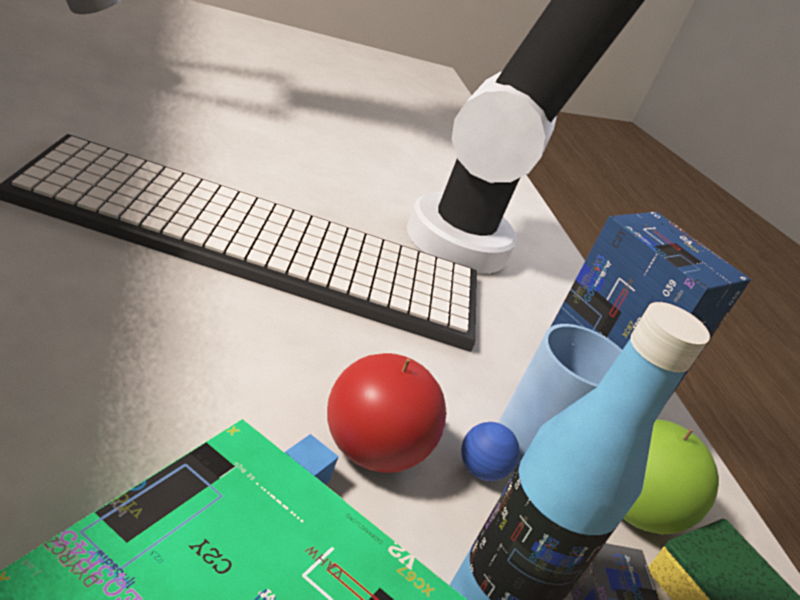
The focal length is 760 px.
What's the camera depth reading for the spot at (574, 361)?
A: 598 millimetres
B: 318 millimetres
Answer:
A
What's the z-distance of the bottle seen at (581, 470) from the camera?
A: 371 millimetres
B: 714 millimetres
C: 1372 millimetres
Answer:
A
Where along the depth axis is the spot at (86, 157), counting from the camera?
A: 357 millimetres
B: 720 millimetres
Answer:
B
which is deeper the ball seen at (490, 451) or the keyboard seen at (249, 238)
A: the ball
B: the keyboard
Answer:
B
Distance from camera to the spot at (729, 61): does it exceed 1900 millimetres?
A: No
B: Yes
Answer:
B
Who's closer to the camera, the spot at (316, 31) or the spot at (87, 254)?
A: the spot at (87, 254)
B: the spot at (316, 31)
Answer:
A
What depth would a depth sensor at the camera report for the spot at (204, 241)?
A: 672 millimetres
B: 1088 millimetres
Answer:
A
